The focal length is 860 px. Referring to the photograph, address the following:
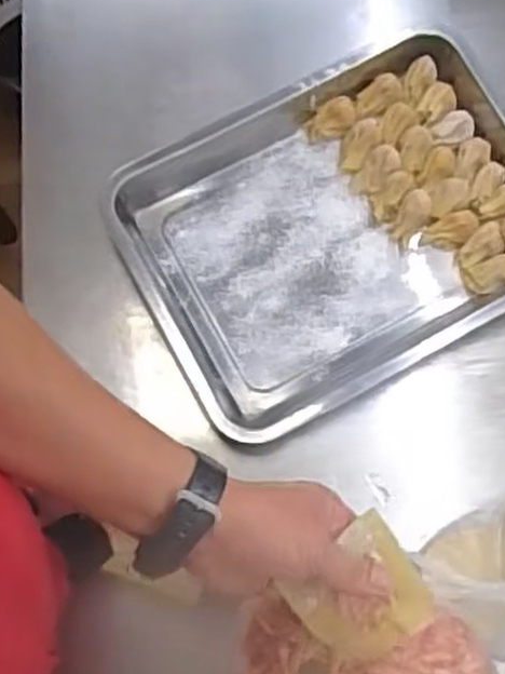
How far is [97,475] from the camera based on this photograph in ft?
1.549

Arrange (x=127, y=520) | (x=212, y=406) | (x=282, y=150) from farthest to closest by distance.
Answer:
(x=282, y=150) → (x=212, y=406) → (x=127, y=520)

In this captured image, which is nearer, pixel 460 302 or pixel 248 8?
pixel 460 302

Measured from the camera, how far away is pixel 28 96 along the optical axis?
797mm

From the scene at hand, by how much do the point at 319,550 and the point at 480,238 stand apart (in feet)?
1.111

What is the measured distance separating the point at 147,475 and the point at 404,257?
0.350 meters

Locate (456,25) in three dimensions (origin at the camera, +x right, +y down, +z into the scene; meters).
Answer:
(0.185, -0.281, 0.781)

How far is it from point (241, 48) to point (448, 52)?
0.196 m

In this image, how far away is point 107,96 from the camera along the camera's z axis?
811mm

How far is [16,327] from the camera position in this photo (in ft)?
1.468

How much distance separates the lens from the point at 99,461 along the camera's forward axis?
0.473 m

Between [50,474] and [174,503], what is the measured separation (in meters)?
0.069

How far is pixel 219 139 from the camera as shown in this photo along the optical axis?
73.8 cm

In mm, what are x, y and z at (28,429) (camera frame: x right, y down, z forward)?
(-118, 49, 458)

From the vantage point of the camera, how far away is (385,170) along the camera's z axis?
735 mm

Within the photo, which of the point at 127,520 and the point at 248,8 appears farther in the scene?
the point at 248,8

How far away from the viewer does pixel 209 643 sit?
657 millimetres

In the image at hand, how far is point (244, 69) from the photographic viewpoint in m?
0.813

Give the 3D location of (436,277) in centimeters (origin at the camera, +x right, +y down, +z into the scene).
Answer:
(15.8, -5.1, 73.8)

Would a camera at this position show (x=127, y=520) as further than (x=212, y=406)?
No

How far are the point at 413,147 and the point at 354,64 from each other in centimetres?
8.6

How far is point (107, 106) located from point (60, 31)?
3.40 inches

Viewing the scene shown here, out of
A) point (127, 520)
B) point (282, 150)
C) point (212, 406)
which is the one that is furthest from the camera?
point (282, 150)
